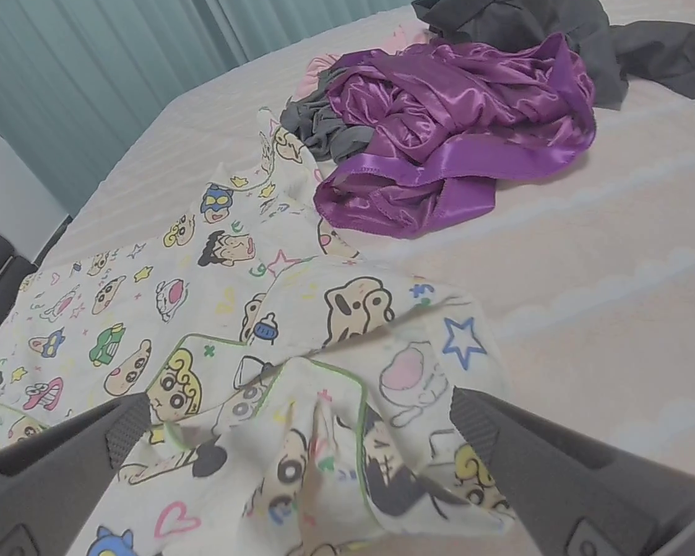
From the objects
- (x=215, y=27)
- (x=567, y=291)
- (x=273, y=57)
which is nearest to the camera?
(x=567, y=291)

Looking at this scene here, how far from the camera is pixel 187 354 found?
186mm

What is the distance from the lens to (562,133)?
231 millimetres

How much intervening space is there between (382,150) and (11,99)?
224.6cm

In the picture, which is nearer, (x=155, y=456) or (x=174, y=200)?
(x=155, y=456)

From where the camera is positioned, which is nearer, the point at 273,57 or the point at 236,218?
the point at 236,218

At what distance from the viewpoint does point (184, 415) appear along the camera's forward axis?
175mm

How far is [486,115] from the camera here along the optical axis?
23.0 cm

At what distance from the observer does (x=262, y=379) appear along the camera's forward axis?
178 mm

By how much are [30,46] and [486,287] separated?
2.164 meters

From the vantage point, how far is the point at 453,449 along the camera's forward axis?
136 mm

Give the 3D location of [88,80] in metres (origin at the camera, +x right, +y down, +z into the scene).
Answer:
(-1.317, -1.004, 1.119)

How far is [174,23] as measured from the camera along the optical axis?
1.030 m

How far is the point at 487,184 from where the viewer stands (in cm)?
22.5

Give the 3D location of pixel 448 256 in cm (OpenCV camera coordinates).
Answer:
(6.7, -1.3, 21.0)

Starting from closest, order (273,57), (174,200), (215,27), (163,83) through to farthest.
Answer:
(174,200)
(273,57)
(215,27)
(163,83)

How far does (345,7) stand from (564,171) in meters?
1.398

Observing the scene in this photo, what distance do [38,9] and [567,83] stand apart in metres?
2.080

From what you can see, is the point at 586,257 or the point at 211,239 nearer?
the point at 586,257

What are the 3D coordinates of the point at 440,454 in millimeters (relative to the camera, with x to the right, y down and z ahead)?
(43, 79, 136)

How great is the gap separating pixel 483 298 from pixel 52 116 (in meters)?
2.190

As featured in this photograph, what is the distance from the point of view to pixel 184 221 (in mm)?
309

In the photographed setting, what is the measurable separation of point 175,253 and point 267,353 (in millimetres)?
186
